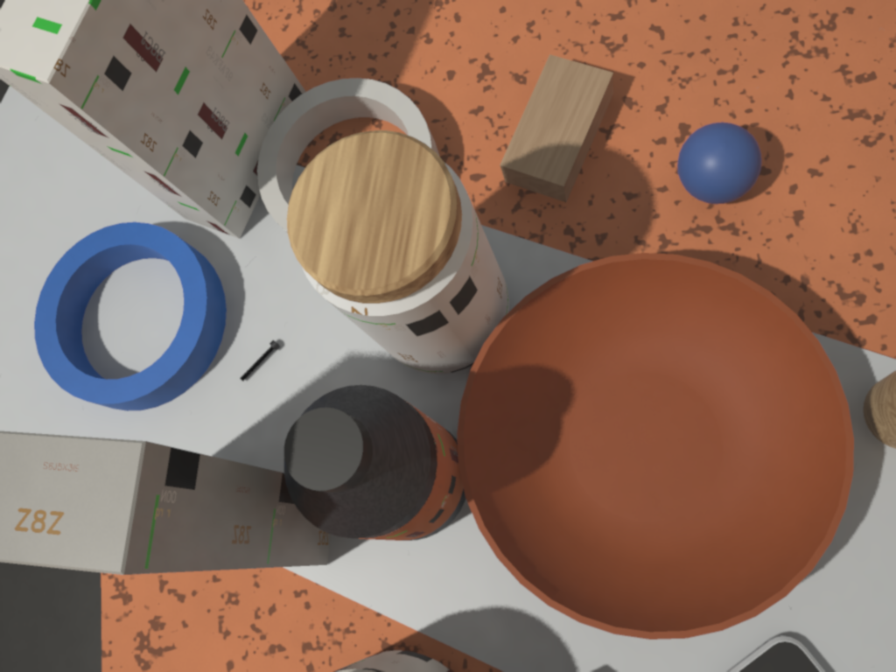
From the viewpoint of this photo, the bolt at pixel (261, 360) is 46.4 cm away.
From the viewpoint of this photo, the block at pixel (557, 128) is 44.5 cm away.
From the viewpoint of this photo, the point at (283, 131) is 47.2 cm away.
